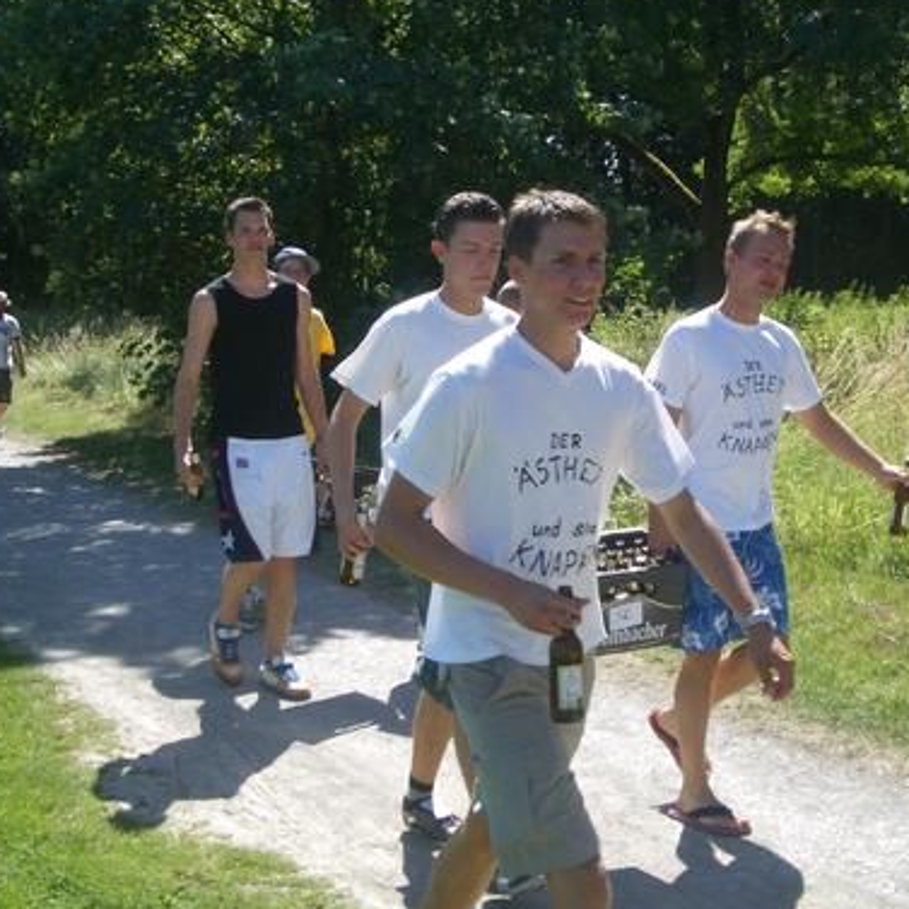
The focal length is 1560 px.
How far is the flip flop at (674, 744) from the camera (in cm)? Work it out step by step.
Edges: (654, 710), (710, 771)
Actual size: about 25.8 cm
Apparent size = sqrt((710 - 654)^2 + (771 - 710)^2) = 83 px
Depth = focal length * actual size / apparent size = 1560 * 25.8 / 83 = 484.9 cm
